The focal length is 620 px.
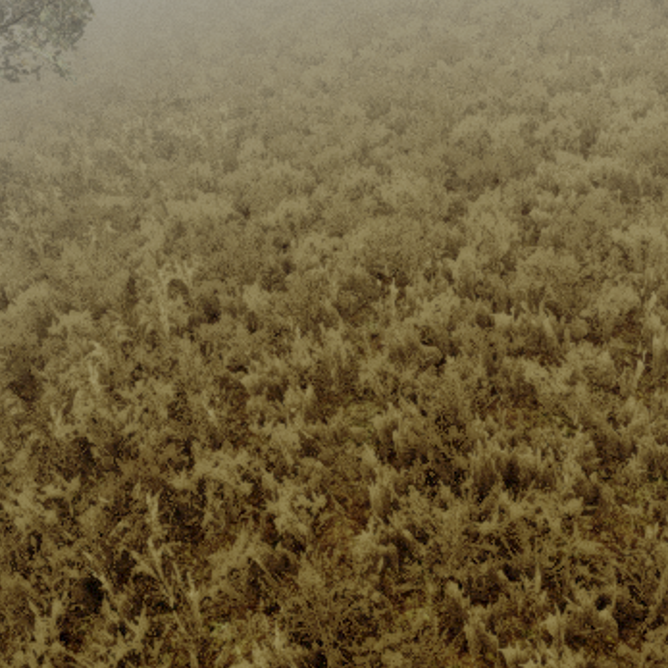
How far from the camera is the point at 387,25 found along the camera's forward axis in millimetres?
13311

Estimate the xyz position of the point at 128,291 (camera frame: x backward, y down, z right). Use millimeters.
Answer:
(-7399, -545, -2531)

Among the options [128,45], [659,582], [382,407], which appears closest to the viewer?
[659,582]

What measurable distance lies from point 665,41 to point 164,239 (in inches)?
356

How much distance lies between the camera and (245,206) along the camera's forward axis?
330 inches

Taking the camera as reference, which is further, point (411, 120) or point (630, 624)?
point (411, 120)

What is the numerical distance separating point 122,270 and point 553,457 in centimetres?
523

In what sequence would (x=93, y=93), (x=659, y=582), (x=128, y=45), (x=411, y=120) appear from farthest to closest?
(x=128, y=45) → (x=93, y=93) → (x=411, y=120) → (x=659, y=582)

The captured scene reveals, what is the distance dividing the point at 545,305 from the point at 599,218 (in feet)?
3.21

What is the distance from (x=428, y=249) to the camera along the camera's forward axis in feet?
21.2

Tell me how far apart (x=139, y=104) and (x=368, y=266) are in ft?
27.2

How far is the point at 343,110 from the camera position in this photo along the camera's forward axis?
31.2ft

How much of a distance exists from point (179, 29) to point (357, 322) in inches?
779

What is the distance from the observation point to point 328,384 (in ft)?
17.6

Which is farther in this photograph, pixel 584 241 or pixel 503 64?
pixel 503 64

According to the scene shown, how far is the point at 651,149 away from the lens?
6649mm

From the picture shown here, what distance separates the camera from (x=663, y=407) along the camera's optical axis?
4635 mm

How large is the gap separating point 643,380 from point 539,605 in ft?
6.66

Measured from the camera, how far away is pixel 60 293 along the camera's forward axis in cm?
676

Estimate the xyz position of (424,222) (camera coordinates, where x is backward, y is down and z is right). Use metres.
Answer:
(-6.63, -1.24, 0.96)

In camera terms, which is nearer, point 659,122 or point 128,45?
point 659,122

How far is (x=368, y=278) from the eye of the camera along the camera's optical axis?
627cm

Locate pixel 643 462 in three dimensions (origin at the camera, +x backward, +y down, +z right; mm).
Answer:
(-4330, 780, 1980)
